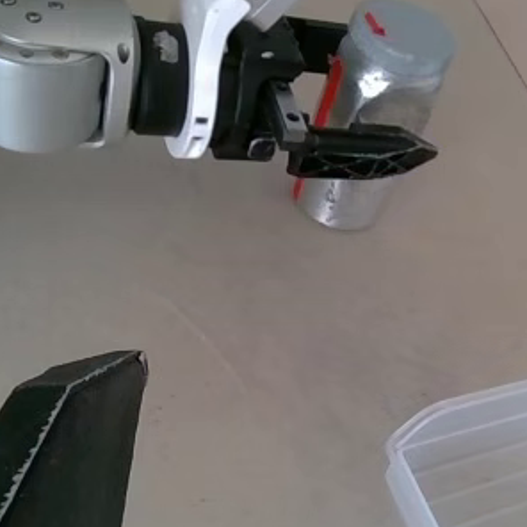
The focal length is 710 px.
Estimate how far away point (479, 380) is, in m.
0.36
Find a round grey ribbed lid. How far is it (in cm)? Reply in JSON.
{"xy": [399, 36], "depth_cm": 31.4}
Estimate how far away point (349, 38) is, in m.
0.32
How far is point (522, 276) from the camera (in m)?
0.41
